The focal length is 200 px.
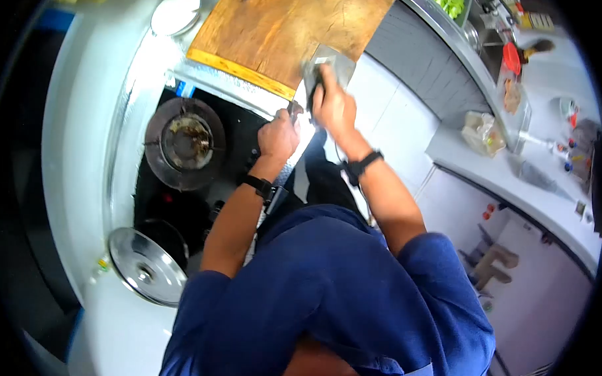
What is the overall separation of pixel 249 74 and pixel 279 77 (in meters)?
0.071

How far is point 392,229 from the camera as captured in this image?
0.363 m

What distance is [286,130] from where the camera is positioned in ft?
1.461

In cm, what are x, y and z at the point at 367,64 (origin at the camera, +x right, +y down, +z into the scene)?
(48.3, -89.2, 121.0)

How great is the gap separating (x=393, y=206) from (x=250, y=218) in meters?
0.276

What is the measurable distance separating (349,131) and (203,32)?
0.453 metres

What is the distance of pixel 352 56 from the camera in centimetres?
43.0

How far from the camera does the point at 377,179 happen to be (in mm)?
377

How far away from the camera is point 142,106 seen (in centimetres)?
43.7

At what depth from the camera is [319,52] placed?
420mm

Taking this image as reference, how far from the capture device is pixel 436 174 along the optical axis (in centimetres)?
158.8

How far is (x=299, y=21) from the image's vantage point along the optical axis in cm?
38.3

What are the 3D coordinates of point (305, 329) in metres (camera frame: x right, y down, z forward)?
(0.005, 0.143, 0.169)

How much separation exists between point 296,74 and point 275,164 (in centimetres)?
22.9

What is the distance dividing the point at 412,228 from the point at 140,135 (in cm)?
76.1

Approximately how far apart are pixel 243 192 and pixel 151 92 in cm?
43.6

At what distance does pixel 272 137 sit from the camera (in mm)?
448

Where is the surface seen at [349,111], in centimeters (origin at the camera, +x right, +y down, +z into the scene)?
(10.1, -15.9, 39.7)
